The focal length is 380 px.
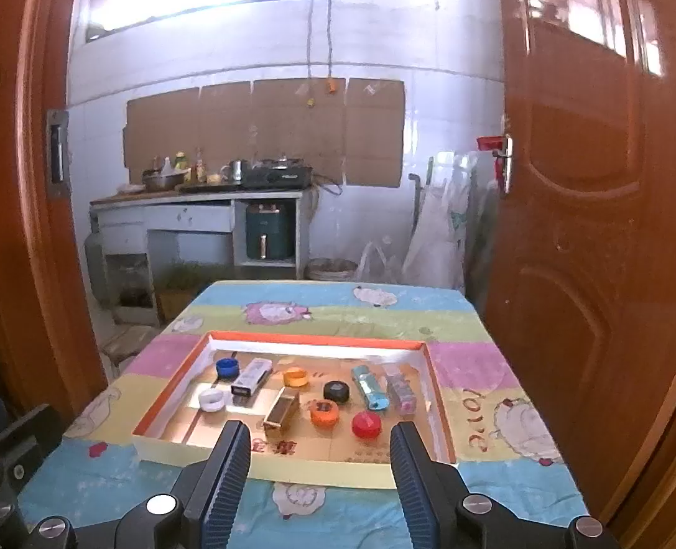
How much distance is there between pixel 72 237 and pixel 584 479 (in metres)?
0.925

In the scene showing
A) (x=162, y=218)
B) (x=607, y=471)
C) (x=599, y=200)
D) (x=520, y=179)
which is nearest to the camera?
(x=607, y=471)

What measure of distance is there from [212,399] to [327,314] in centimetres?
30.3

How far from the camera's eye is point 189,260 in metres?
2.193

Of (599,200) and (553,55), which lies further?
(553,55)

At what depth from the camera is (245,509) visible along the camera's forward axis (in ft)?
0.872

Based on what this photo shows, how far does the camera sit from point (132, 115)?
216.7 centimetres

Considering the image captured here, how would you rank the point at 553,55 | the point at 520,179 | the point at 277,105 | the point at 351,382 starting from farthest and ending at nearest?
1. the point at 277,105
2. the point at 520,179
3. the point at 553,55
4. the point at 351,382

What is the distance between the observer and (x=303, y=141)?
2.193m

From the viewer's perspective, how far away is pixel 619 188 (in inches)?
21.54

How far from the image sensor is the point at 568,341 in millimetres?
718

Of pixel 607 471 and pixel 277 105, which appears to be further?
pixel 277 105

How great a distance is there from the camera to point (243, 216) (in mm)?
1900

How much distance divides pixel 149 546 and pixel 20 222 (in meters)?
0.377

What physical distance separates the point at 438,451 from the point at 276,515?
0.170 metres

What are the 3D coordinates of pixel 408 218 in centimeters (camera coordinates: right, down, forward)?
(42.0, -33.9, 225.5)

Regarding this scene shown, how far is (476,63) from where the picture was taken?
6.540ft

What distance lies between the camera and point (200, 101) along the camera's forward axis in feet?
7.019

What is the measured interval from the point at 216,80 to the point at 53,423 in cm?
244.5

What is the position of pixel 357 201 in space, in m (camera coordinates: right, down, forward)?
(0.114, -0.431, 2.245)

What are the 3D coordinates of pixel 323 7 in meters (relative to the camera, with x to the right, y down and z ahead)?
(-0.071, -1.658, 1.942)

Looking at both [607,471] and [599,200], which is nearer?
[607,471]

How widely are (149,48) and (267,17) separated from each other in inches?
31.98
